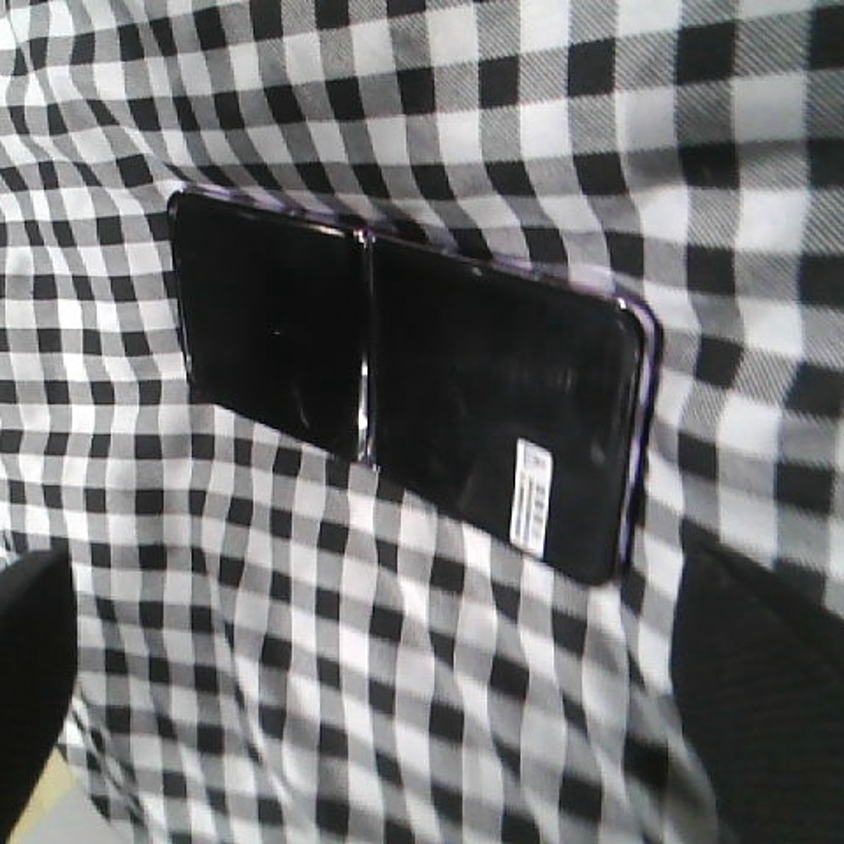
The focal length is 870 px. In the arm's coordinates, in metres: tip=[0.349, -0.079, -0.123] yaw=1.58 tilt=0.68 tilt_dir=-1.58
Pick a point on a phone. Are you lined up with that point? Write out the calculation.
Phone: pixel (403, 378)
Spot straight below the gripper: (639, 422)
Gap right in the picture ≈ -0.068 m
Gap up in the picture ≈ -0.007 m, after correcting for the viewing angle (in raw pixels, the point is above the landing spot)
Picture right, in the arm's axes = (cos(yaw), sin(yaw)) = (cos(1.58), sin(1.58)) = (-0.009, 1.000)
Picture up, in the arm's axes = (-sin(yaw), cos(yaw)) = (-1.000, -0.009)
Move = gap right × picture right + gap up × picture up = -0.068 × (-0.009, 1.000) + (-0.007) × (-1.000, -0.009) = (0.008, -0.068) m
Target = tip + move = (0.349, -0.079) + (0.008, -0.068) = (0.357, -0.147) m
Length of the move = √(0.008² + (-0.068)²) = 0.068 m
Lined up (within 0.02 m)? 0.068 ≥ 0.02, so no
